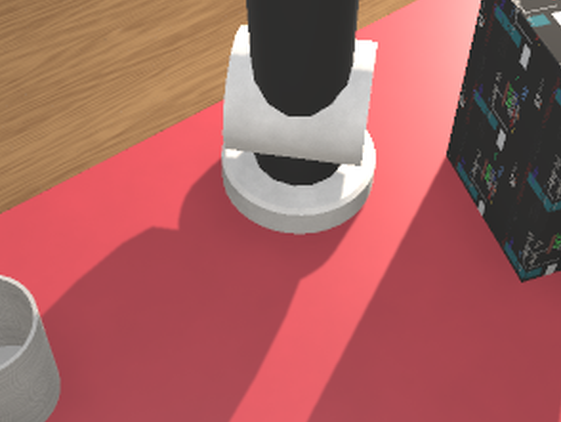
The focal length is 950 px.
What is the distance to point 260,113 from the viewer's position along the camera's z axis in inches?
29.76

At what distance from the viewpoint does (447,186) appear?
0.880m

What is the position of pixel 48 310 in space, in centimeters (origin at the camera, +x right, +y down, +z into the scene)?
(-19.0, 8.1, 79.5)

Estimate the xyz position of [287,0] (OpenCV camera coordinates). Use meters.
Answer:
(0.004, -0.138, 0.617)

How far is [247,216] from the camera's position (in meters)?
0.849

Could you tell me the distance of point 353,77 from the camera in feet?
2.453

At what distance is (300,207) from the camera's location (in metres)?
0.819

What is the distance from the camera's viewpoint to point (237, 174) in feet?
2.754

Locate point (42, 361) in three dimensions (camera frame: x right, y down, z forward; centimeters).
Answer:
(-16.9, 10.7, 69.5)

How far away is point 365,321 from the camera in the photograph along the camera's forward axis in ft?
2.599

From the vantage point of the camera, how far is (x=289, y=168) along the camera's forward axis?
32.16 inches

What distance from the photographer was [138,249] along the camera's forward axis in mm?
833

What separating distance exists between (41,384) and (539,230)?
1.312 ft
